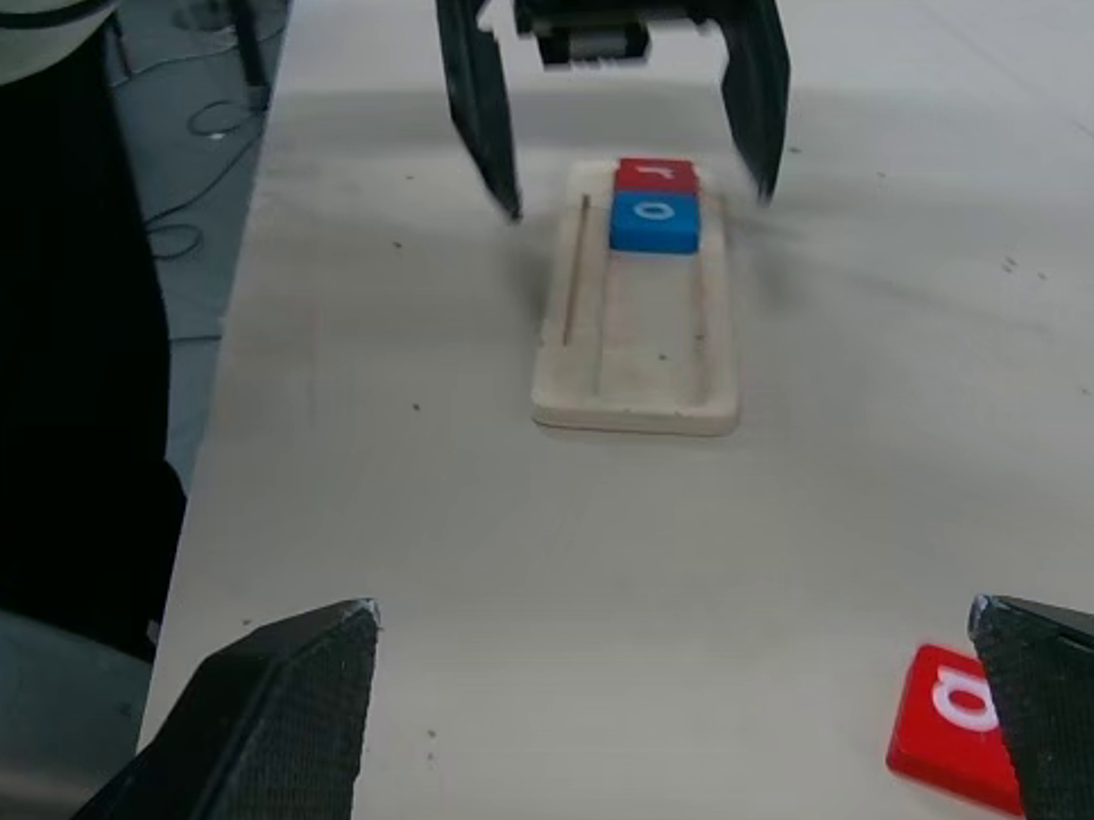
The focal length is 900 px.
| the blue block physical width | 3.1 centimeters. |
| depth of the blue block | 31.8 centimeters. |
